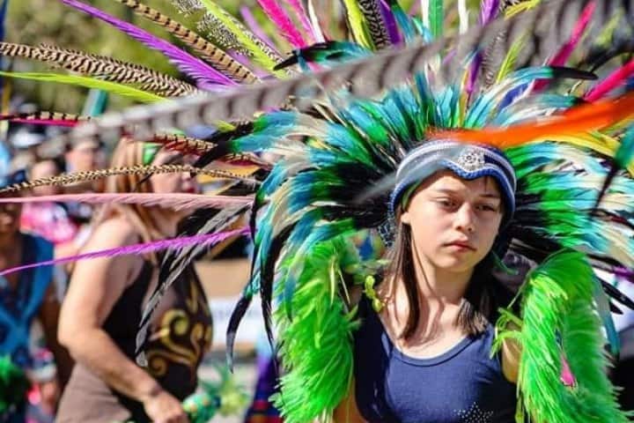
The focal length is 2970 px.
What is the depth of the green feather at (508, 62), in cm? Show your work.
Endpoints: (521, 35), (496, 83)
Actual size ≈ 11.7 cm
Apparent size = √((521 − 496)² + (83 − 35)²) = 54 px
Distance from the camera = focal length × actual size / apparent size = 2970 × 11.7 / 54 = 643.5 cm
